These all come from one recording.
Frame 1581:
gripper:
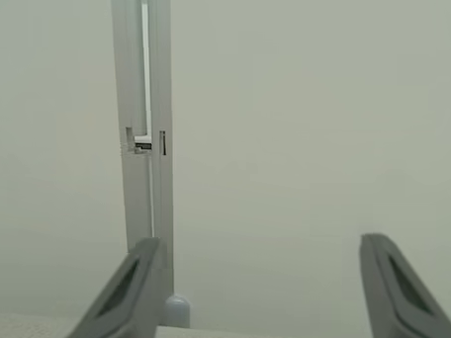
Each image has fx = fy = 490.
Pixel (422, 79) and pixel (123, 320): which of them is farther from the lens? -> Pixel (422, 79).
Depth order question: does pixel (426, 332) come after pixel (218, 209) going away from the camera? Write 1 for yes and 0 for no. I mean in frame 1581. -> 0
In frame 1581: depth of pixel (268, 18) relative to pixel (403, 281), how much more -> 554 mm.
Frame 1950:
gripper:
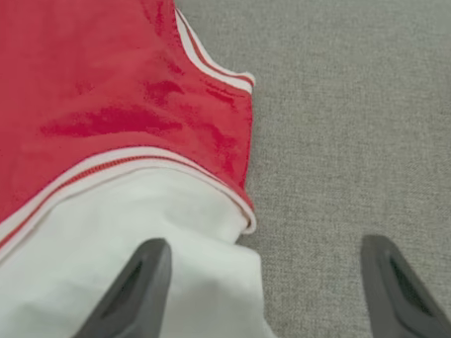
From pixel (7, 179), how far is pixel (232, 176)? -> 81 mm.
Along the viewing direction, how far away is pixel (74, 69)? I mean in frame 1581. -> 703 mm.
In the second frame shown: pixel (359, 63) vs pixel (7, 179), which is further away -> Pixel (359, 63).
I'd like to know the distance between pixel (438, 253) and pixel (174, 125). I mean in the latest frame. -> 114 mm.
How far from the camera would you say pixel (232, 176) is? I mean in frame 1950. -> 192 mm.
